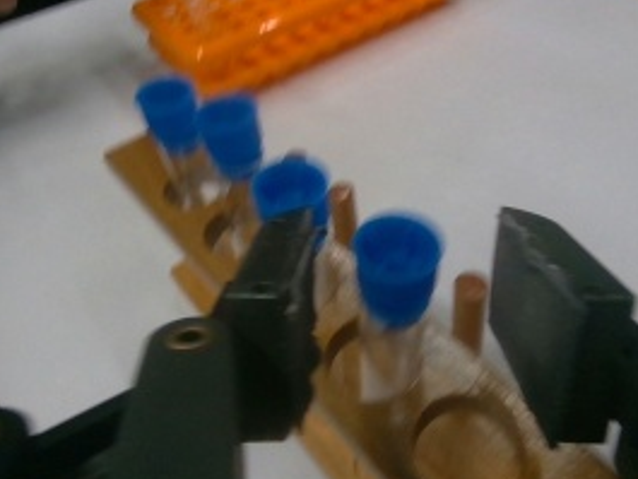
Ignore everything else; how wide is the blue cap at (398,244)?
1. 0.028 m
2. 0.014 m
2. 0.014 m
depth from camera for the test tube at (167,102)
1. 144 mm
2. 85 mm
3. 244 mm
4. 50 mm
1. 144 mm
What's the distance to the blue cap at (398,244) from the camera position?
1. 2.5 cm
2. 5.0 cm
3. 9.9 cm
3. 9.9 cm
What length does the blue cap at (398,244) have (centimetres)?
2.1 cm
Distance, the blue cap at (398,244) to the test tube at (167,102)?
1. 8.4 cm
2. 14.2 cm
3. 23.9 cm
1. 8.4 cm
